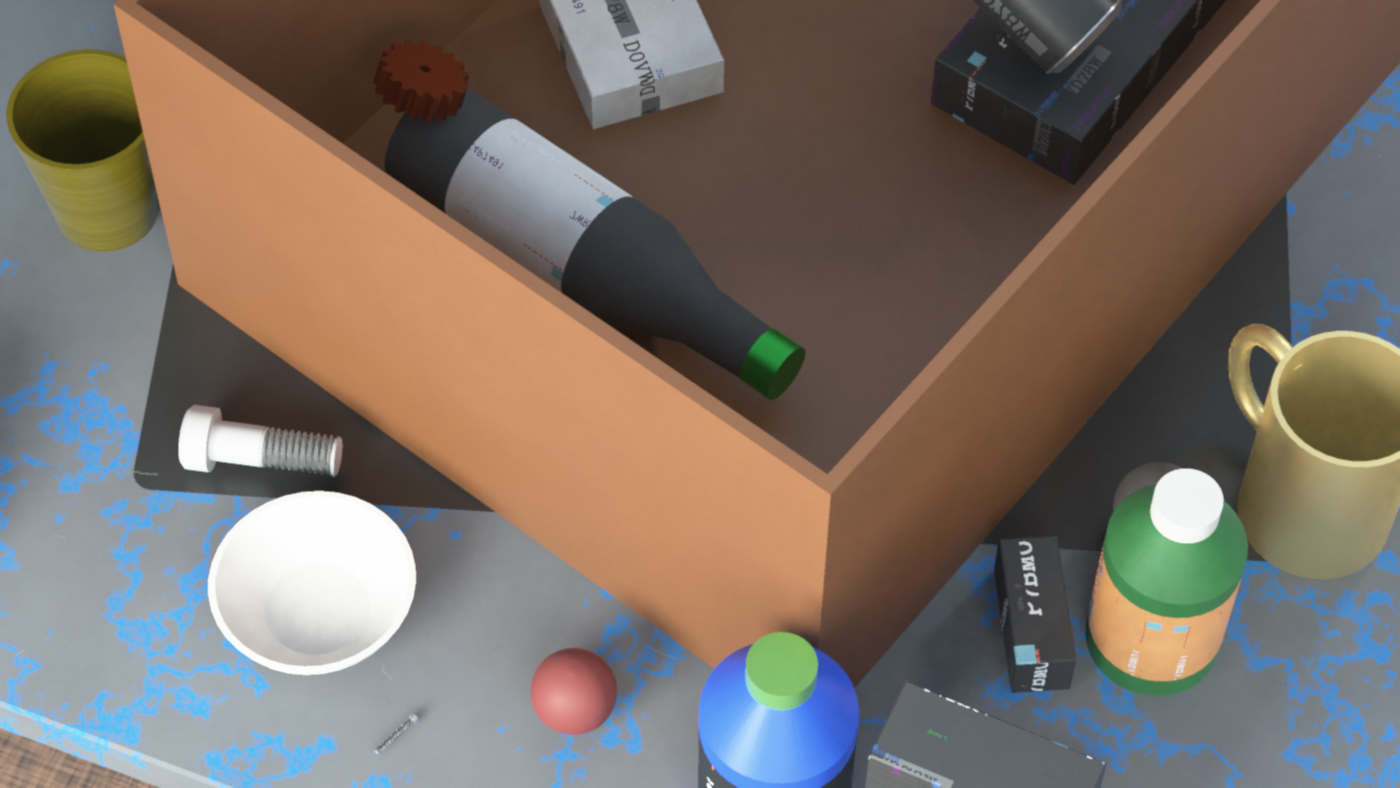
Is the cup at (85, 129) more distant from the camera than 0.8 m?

Yes

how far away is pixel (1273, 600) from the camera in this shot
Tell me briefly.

Somewhere near 1.53 m.

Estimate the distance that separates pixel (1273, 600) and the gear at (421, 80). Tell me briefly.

It's about 0.48 m.

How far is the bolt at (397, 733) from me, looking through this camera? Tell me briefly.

Maybe 1.48 m.

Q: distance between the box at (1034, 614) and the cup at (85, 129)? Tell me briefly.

I get 0.54 m.

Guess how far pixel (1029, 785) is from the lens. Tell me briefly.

About 1.29 m.

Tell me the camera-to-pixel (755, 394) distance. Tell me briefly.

It's 1.58 m away.

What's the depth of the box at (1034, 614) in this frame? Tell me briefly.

1.49 m, roughly.

